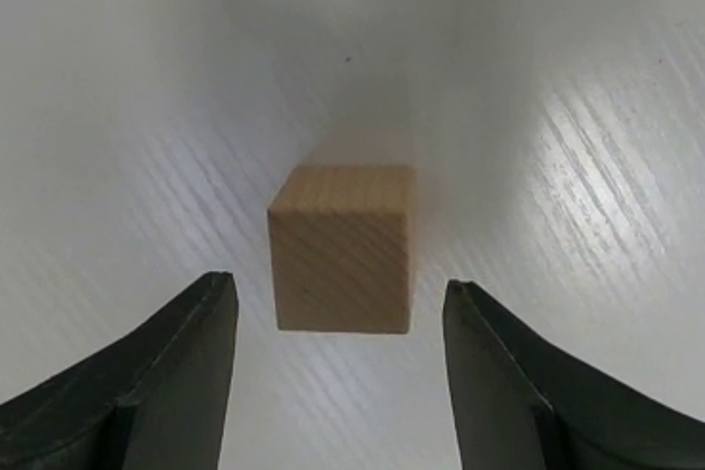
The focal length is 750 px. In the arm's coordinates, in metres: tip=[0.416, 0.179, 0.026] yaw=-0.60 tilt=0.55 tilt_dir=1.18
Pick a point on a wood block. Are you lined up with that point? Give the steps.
Wood block: pixel (339, 218)
Where the gripper would land: (334, 297)
Gap right in the image ≈ 0.001 m
Gap up in the image ≈ 0.016 m
Image right, in the arm's axes = (cos(yaw), sin(yaw)) = (cos(-0.60), sin(-0.60)) = (0.825, -0.565)
Image up, in the arm's axes = (-sin(yaw), cos(yaw)) = (0.565, 0.825)
Move = gap right · image right + gap up · image up = 0.001 · (0.825, -0.565) + 0.016 · (0.565, 0.825) = (0.010, 0.013) m
Goal = tip + move = (0.416, 0.179) + (0.010, 0.013) = (0.426, 0.192) m
Distance to move = √(0.010² + 0.013²) = 0.016 m
Lined up (within 0.02 m)? 0.016 < 0.02, so yes
